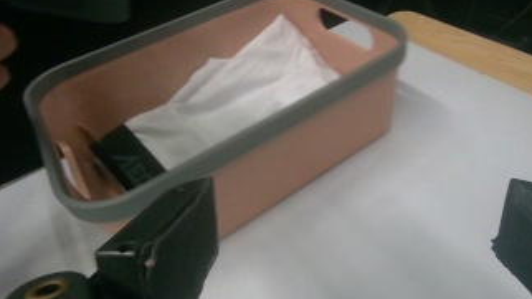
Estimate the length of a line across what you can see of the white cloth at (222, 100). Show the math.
True size ≈ 19.6 cm
Endpoints: (148, 147), (310, 45)
Size in the image = sqrt((310 - 148)^2 + (147 - 45)^2) = 191 px
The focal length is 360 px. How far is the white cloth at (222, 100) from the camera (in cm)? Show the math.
Depth = focal length * true size / size in the image = 360 * 19.6 / 191 = 36.9 cm
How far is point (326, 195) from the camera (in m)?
0.292
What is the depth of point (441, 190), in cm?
28.4
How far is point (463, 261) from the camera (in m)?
0.242
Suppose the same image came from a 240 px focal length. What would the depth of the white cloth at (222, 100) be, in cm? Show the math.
Depth = focal length * true size / size in the image = 240 * 19.6 / 191 = 24.6 cm
